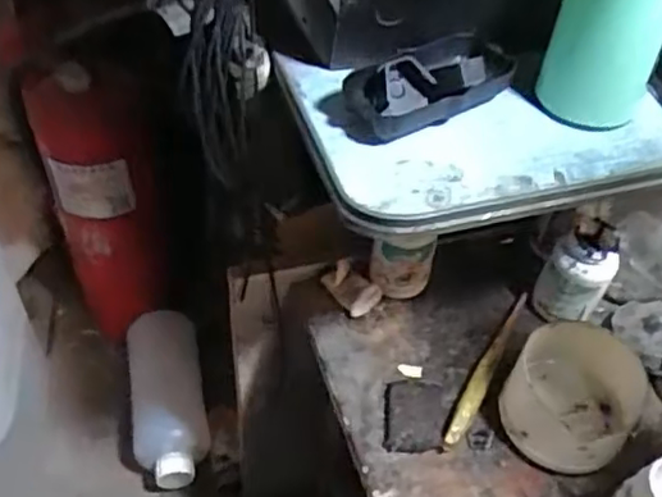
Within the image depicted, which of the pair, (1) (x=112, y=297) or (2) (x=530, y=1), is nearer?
(2) (x=530, y=1)

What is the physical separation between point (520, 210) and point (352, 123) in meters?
0.12

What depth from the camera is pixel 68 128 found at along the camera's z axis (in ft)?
2.62

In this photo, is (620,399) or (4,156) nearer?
(620,399)

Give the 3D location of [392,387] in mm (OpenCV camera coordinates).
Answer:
(45, 103, 554)

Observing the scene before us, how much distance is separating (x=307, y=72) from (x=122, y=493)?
0.62m

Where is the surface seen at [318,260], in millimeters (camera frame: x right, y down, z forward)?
(-11, 11, 644)

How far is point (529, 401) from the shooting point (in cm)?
50.9

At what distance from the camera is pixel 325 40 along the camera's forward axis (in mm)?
494

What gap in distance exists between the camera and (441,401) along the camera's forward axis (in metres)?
0.55

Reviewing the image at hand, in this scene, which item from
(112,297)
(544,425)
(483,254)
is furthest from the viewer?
(112,297)

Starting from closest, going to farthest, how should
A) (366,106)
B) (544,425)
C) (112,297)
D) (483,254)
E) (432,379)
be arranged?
(366,106)
(544,425)
(432,379)
(483,254)
(112,297)

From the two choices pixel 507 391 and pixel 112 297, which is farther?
pixel 112 297

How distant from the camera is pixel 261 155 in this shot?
0.57 metres

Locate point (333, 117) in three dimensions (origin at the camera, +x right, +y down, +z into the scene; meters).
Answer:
(0.002, -0.082, 0.472)

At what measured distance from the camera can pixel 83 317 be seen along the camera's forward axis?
3.450 ft

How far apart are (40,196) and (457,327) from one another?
0.66 meters

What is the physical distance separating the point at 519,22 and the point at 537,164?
0.335ft

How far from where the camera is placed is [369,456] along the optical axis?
523 mm

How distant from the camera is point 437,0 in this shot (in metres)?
0.46

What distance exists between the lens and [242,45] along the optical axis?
484 mm

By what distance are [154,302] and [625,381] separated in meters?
0.61

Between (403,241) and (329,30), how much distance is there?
0.554ft
